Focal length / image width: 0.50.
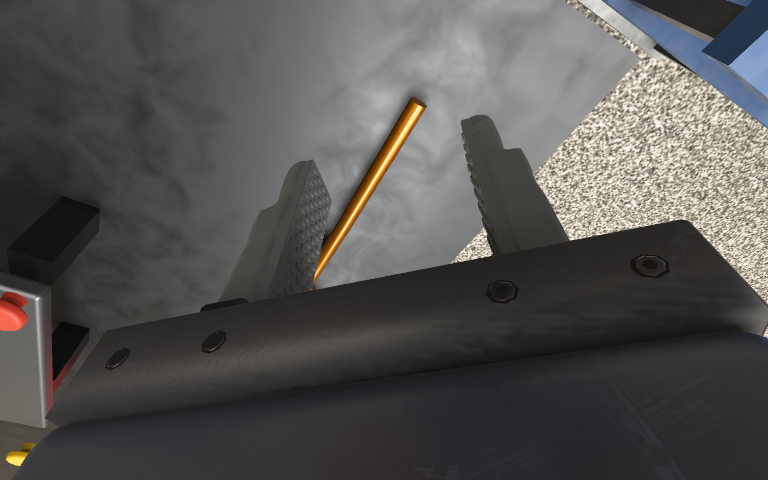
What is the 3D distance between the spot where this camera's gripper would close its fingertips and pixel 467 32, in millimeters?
292

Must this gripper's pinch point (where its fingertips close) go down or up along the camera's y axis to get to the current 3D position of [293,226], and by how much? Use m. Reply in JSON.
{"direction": "down", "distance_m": 0.026}

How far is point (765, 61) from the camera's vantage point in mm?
337

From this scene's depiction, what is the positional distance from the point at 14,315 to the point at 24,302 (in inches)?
0.94

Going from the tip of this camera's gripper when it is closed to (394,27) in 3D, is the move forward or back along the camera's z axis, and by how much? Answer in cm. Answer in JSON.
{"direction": "forward", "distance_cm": 22.4}

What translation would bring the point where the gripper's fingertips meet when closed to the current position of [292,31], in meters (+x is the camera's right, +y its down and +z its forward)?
(-0.090, -0.169, 0.228)

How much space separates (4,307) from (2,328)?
0.032 metres

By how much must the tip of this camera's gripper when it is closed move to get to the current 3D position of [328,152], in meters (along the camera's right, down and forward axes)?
(-0.068, -0.072, 0.313)

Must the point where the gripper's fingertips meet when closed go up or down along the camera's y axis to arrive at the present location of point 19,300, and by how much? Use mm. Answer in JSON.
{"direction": "down", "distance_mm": 87}

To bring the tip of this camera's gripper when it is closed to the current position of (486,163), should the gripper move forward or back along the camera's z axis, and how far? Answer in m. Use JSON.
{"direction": "back", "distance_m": 0.039}

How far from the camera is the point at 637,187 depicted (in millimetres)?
1510

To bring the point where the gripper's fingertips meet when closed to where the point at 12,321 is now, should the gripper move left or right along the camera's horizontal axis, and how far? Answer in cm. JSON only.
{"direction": "left", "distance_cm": 34.4}

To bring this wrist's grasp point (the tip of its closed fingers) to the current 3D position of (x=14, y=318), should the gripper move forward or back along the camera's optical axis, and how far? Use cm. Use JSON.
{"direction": "forward", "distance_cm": 21.2}

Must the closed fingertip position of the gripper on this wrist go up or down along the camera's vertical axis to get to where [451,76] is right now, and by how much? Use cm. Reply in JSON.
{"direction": "up", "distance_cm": 13.7}

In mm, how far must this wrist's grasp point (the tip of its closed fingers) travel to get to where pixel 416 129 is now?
309

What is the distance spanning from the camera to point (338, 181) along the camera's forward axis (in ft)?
1.616

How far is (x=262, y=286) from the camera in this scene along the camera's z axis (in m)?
0.101

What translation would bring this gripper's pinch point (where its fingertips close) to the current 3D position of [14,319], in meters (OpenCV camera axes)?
(-0.341, 0.102, 0.213)

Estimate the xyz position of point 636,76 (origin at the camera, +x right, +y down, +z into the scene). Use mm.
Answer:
(784, -508, 1240)

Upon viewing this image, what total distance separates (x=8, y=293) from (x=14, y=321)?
1.19 inches
